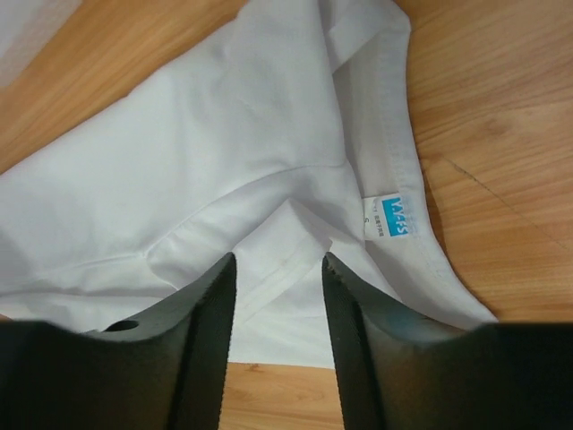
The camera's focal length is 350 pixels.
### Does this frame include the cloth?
yes

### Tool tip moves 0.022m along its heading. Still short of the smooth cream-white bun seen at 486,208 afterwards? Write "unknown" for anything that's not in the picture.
unknown

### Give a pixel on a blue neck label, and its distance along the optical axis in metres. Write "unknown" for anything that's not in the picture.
394,219, 0.190m

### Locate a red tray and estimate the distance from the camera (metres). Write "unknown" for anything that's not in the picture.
unknown

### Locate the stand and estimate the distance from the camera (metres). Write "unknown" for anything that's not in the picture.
unknown

